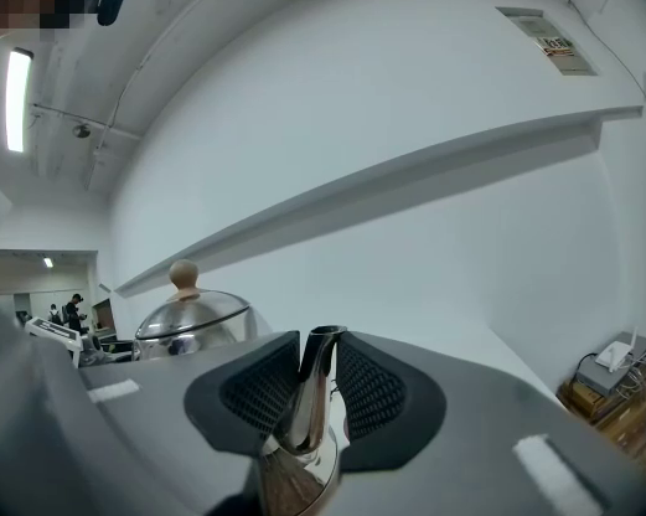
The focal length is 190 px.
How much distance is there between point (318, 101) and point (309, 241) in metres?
0.602

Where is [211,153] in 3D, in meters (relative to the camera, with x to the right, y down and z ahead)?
(-0.611, -0.559, 0.836)

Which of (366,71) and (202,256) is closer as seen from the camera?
(366,71)

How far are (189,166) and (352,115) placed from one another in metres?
0.993

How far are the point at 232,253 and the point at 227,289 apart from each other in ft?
0.725

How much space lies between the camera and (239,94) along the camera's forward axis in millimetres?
758

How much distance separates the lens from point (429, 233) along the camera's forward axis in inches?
25.87

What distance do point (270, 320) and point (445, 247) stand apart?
875 mm

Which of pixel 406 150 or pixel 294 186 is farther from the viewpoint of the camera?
pixel 294 186

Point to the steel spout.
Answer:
(308, 404)

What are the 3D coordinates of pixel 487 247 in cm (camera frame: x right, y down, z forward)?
(62.8, -2.8, 57.8)

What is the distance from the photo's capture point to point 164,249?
3.423 feet

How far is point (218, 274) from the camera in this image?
1065mm

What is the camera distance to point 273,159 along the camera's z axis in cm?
69.3

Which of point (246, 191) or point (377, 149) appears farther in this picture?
point (246, 191)

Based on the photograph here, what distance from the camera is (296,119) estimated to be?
0.646 metres

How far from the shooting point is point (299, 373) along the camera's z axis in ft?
0.345

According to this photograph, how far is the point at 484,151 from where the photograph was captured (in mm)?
540
